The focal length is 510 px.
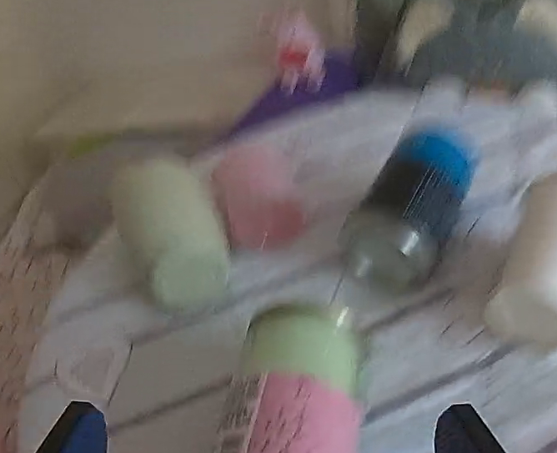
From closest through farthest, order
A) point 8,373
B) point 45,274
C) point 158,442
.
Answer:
1. point 158,442
2. point 8,373
3. point 45,274

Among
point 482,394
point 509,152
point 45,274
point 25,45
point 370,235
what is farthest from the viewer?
point 25,45

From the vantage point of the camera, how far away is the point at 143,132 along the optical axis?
4.577 feet

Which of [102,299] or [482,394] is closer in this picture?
[482,394]

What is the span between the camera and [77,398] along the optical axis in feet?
1.04

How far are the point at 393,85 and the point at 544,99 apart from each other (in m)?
0.32

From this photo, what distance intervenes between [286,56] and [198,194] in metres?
0.71

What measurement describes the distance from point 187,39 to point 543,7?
1134mm

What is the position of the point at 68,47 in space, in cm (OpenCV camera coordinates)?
(-82.3, -72.6, 184.8)

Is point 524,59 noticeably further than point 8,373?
No

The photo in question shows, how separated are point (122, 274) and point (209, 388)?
156 mm

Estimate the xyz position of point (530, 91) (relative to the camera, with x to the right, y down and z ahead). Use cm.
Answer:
(45.6, -25.4, 83.7)

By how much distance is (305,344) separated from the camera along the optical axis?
0.24m

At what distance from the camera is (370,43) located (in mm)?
1100

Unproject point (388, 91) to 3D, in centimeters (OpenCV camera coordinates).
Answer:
(22.3, -27.9, 101.7)

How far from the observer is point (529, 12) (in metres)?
0.84

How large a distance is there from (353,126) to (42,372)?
375 mm

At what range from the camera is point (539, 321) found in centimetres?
25.0

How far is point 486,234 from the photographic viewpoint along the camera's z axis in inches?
13.86

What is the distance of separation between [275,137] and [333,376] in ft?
1.18

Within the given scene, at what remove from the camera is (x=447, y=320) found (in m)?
0.30

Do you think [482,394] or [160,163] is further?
[160,163]

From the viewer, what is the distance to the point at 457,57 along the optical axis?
0.91 m
